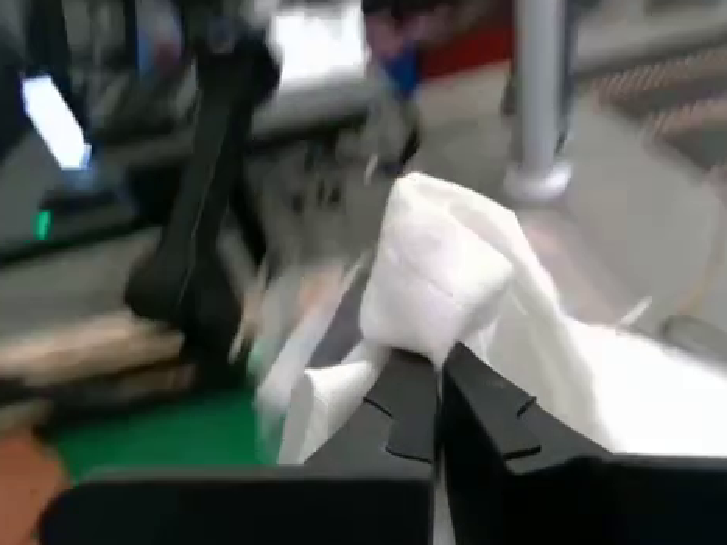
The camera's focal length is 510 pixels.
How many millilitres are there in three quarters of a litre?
There are 750 millilitres in three quarters of a litre.
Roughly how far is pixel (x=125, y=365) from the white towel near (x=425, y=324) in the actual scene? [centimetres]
59.1
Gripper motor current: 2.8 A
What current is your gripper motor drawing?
My gripper motor is drawing 2.8 A.
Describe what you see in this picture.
Your black gripper is pinching a white cloth, with a blurred background that includes a black robot arm-like shape, a patch of green and a pale vertical pole.
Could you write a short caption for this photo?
A black gripper holds up a piece of white cloth in a blurry, cluttered room.
